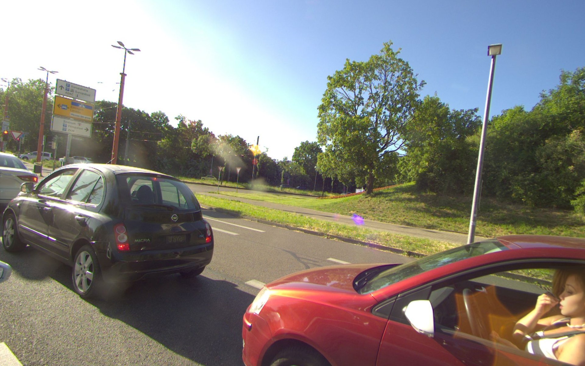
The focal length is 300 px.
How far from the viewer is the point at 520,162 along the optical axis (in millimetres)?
18074

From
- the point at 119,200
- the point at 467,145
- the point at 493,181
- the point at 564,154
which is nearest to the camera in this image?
the point at 119,200

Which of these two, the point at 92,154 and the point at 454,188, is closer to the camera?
the point at 454,188

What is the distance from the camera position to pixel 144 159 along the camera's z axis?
68.7 metres

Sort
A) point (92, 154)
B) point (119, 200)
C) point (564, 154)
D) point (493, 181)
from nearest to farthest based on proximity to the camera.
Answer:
1. point (119, 200)
2. point (564, 154)
3. point (493, 181)
4. point (92, 154)

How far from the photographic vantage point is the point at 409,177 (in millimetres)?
49948

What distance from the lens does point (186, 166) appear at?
73948 millimetres

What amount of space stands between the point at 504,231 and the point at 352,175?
27.0 meters

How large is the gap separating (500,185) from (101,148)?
6885 centimetres

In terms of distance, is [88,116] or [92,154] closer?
[88,116]

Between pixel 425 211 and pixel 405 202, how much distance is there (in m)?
2.33

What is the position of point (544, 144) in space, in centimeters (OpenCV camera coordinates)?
(1575, -280, 1891)

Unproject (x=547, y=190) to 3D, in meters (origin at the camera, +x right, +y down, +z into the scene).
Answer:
(14.10, -0.03, 16.74)

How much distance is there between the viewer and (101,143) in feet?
205

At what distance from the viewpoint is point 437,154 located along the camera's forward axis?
885 inches

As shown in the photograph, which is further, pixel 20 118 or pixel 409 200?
pixel 20 118

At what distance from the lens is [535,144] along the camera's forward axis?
63.6 ft

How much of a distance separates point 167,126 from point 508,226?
2927 inches

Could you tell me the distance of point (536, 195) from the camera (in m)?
16.6

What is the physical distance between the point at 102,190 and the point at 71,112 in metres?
20.6

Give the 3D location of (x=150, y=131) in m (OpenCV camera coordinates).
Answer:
(-30.72, -12.24, 64.37)

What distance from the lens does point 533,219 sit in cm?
1533

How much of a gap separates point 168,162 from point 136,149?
7.92 m
